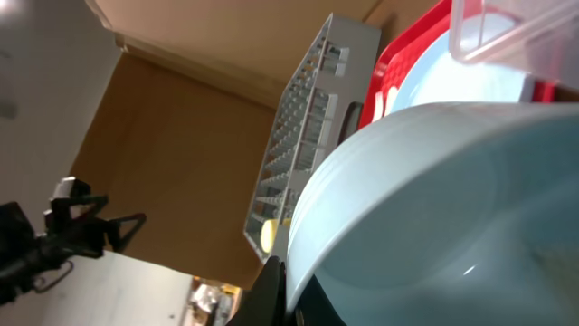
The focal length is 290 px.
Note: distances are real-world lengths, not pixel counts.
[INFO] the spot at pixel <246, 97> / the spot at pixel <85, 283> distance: 2.338 metres
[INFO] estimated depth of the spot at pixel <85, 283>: 2.401 metres
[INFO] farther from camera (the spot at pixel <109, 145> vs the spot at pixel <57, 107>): the spot at pixel <57, 107>
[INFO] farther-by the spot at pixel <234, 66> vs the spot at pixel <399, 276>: 0.971 metres
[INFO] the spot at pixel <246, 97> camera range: 1.132 metres
